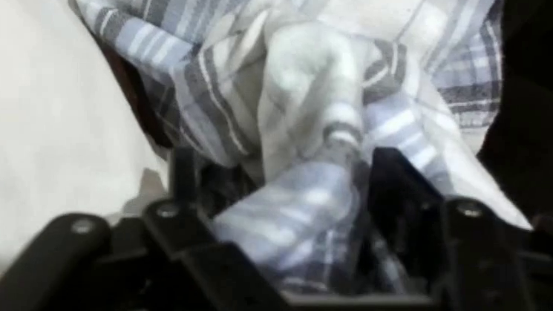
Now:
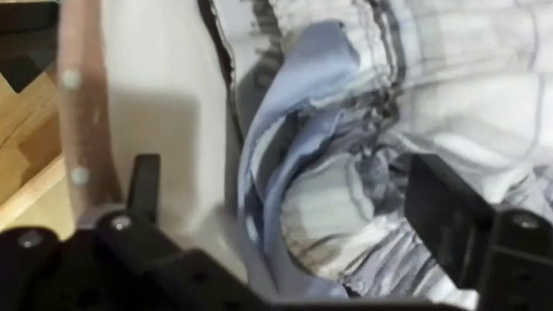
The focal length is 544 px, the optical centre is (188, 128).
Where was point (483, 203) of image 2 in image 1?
on the gripper
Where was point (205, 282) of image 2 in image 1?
on the gripper
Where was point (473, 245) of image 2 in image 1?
on the gripper
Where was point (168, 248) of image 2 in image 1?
on the gripper
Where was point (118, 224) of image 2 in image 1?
on the gripper
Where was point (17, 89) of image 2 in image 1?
out of view
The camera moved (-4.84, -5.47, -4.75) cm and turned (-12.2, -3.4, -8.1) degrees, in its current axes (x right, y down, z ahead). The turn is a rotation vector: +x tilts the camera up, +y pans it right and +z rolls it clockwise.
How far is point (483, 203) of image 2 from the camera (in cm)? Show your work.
Match in image 1: it moves with the camera, so can't triangulate
Depth by eye ≈ 13.1 cm
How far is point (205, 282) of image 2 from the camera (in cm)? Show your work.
Match in image 1: it moves with the camera, so can't triangulate
Depth by eye ≈ 9.2 cm
